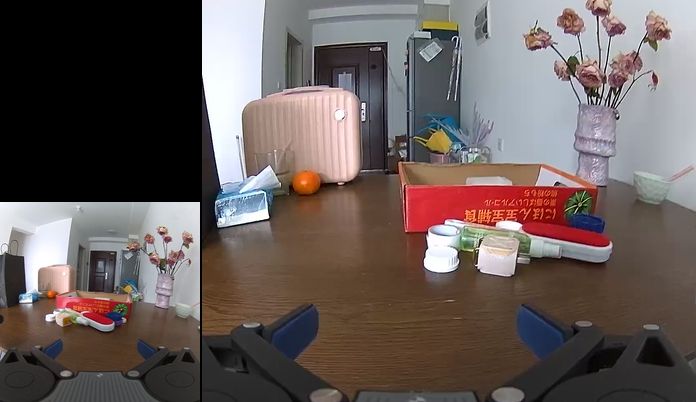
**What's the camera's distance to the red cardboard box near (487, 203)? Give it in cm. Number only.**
44.7

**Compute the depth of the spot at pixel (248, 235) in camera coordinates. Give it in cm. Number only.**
40.4

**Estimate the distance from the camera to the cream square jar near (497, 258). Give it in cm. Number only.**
32.6

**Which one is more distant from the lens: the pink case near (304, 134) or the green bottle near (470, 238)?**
pink case

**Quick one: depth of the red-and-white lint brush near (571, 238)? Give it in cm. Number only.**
36.8

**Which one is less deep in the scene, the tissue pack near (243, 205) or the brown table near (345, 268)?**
brown table

